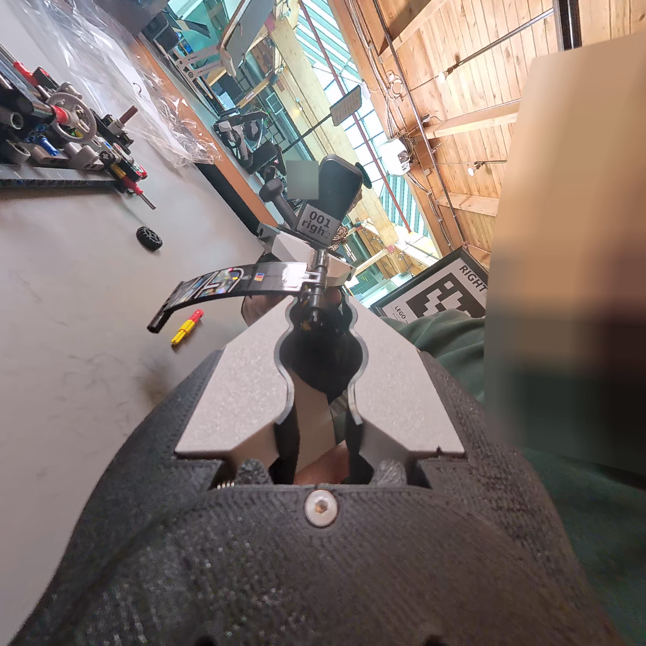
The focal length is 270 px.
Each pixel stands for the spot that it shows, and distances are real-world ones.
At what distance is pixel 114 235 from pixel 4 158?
66mm

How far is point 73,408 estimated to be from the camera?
0.116 m

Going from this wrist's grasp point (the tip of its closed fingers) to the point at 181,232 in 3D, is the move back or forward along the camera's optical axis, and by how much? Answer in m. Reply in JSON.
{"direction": "forward", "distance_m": 0.163}

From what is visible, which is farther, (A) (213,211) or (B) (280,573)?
(A) (213,211)

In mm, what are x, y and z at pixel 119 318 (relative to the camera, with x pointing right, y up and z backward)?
(-124, 3, -165)

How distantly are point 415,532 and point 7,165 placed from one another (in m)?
0.242

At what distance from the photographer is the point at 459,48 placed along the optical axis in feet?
10.537

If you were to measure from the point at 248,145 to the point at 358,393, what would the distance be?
940 millimetres

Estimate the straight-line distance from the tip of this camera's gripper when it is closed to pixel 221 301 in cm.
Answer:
18.6

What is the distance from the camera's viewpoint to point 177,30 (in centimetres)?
299.5

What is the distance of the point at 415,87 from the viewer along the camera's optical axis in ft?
13.983

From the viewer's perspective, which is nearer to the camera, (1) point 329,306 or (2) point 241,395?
(2) point 241,395

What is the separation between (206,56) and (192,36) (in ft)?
12.922

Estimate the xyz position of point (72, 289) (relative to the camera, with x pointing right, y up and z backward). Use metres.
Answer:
(-0.138, 0.018, -0.149)

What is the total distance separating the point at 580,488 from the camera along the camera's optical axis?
21.0cm

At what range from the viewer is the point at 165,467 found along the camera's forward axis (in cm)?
6.0

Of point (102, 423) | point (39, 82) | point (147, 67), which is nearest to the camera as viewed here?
point (102, 423)

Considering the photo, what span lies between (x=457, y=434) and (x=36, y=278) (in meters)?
0.195

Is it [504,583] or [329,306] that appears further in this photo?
[329,306]

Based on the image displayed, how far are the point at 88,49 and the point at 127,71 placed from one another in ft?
0.183

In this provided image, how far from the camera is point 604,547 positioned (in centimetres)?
18.9

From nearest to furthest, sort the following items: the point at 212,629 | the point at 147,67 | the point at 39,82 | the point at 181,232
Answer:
the point at 212,629 → the point at 39,82 → the point at 181,232 → the point at 147,67

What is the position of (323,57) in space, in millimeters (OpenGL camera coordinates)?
(15, 4886, -4979)

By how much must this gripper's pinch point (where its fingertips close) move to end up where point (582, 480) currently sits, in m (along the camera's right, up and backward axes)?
(0.202, -0.137, -0.058)

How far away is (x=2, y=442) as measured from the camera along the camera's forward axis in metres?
0.092

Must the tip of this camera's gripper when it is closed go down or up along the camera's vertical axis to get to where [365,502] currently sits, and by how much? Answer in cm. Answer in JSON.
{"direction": "down", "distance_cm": 4.8}

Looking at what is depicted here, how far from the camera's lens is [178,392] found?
79mm
